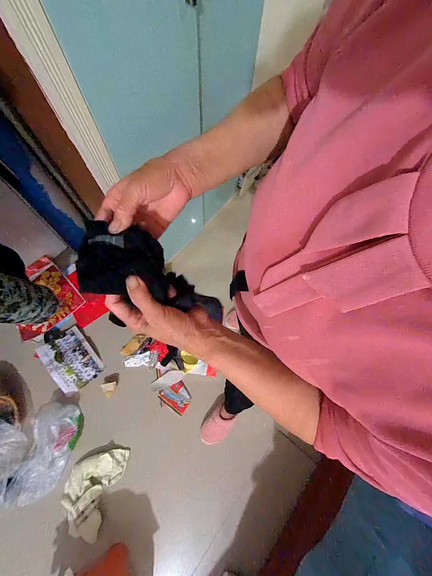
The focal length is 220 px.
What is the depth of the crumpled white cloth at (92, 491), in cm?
93.8
